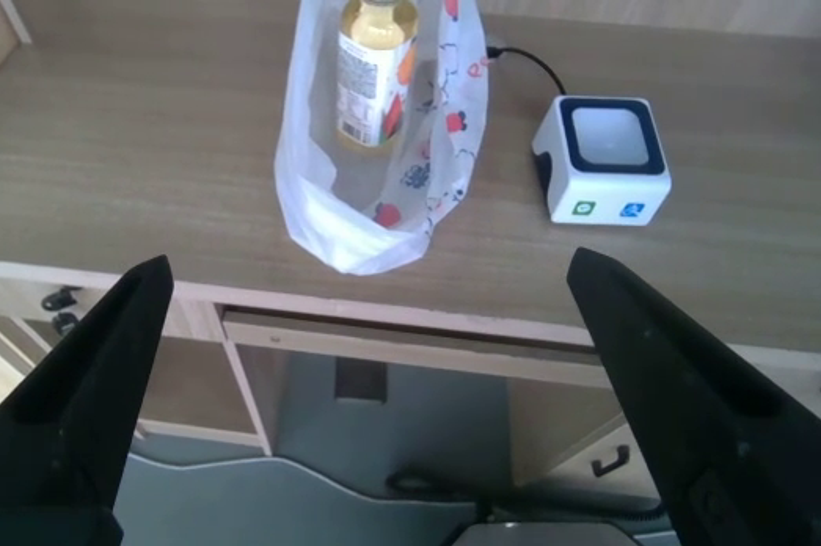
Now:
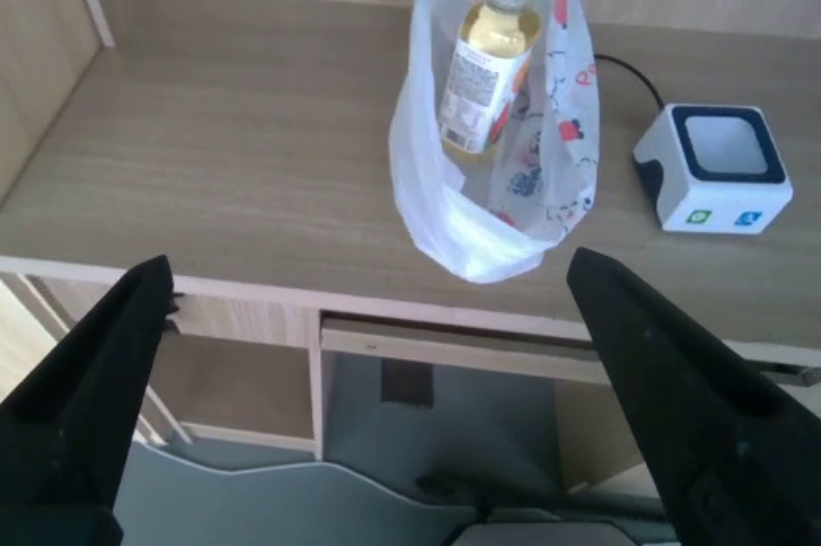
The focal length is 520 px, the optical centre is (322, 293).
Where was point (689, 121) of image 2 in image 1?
[576, 113]
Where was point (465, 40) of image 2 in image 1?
[346, 33]
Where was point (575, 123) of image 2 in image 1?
[461, 115]
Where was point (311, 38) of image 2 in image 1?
[230, 34]
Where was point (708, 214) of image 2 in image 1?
[593, 205]
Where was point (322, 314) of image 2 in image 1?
[221, 307]
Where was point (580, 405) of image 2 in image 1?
[526, 400]
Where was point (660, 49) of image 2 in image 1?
[577, 43]
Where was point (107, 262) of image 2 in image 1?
[2, 257]
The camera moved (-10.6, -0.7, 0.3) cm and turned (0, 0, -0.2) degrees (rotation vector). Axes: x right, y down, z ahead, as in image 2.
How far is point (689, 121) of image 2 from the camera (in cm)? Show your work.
Match in image 1: (576, 113)
Lens distortion: small
Without the rotation = (576, 113) rotated by (0, 0, 0.2) degrees = (577, 114)
Parallax in x = 577 − 689 = -112 px
Pixels from centre = 577 − 322 = 255 px
Depth = (focal length × move right − pixels from centre × move ahead) ÷ parallax = (520 × (-10.6) − 255 × 0.3) ÷ (-112) = (-5512 − 76.5) ÷ (-112) = -5588.5 ÷ (-112) = 49.9 cm
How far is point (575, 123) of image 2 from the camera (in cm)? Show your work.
Match in image 1: (461, 115)
Lens distortion: small
Without the rotation = (461, 115) rotated by (0, 0, 0.2) degrees = (462, 115)
Parallax in x = 462 − 575 = -113 px
Pixels from centre = 462 − 322 = 140 px
Depth = (focal length × move right − pixels from centre × move ahead) ÷ parallax = (520 × (-10.6) − 140 × 0.3) ÷ (-113) = (-5512 − 42) ÷ (-113) = -5554 ÷ (-113) = 49.2 cm
